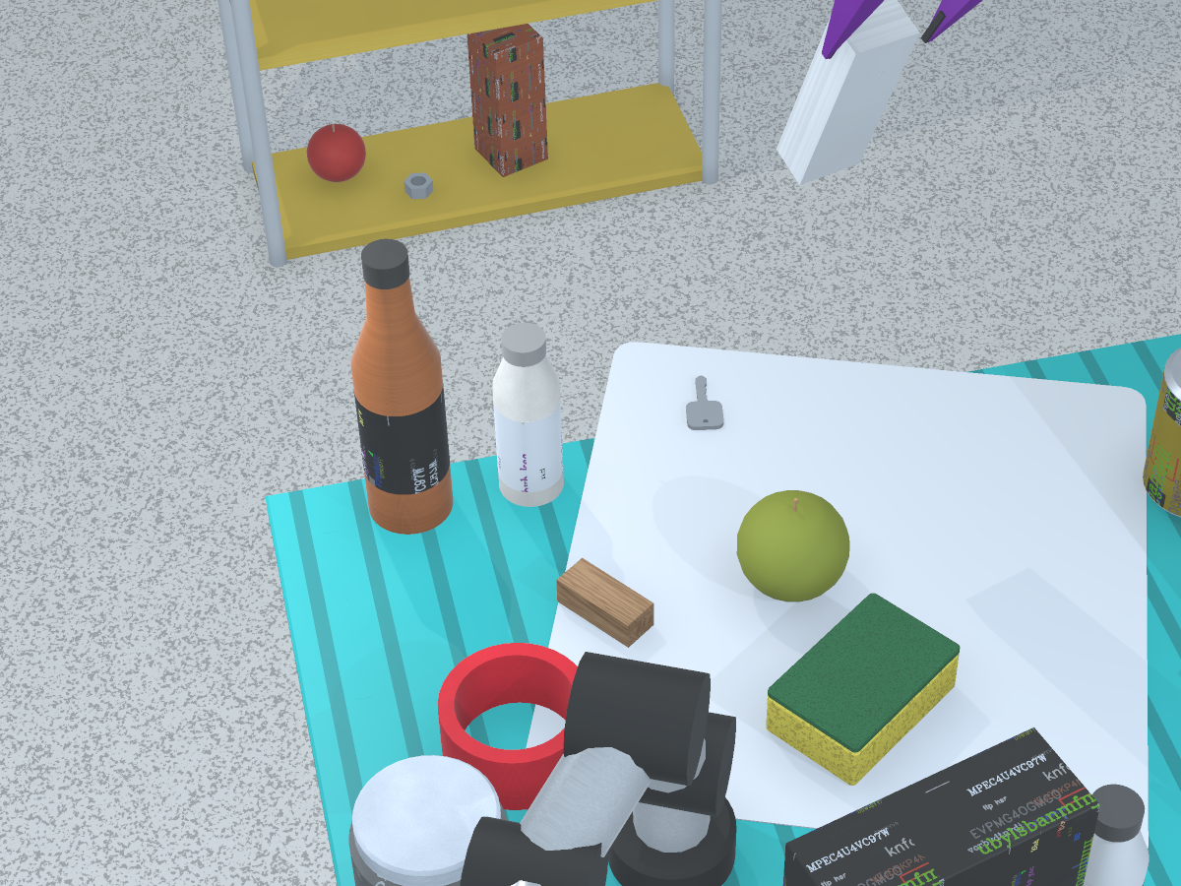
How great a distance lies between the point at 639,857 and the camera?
1436mm

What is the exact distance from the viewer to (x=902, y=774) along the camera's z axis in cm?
151.9

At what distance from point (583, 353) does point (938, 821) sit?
1.700 meters

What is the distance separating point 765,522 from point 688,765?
382 millimetres

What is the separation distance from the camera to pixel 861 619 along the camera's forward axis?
1.558 metres

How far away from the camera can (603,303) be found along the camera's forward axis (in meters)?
2.969

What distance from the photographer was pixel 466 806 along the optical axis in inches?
52.06

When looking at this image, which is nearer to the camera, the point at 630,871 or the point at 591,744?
the point at 591,744

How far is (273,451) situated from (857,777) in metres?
1.412

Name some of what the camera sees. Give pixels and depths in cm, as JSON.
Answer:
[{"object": "sponge", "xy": [862, 688], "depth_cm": 151.7}, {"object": "key", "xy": [704, 410], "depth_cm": 175.1}]

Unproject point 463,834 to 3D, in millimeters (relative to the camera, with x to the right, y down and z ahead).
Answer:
(-70, 213, 1309)

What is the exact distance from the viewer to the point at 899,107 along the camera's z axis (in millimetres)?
3238

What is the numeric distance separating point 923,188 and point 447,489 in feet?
5.188

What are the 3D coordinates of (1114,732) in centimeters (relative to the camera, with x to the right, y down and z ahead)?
(33.6, 18.6, 153.9)

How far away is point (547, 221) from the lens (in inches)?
121.38

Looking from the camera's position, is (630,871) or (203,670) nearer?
(630,871)

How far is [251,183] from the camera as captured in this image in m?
3.151

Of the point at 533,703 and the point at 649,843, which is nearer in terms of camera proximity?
the point at 649,843
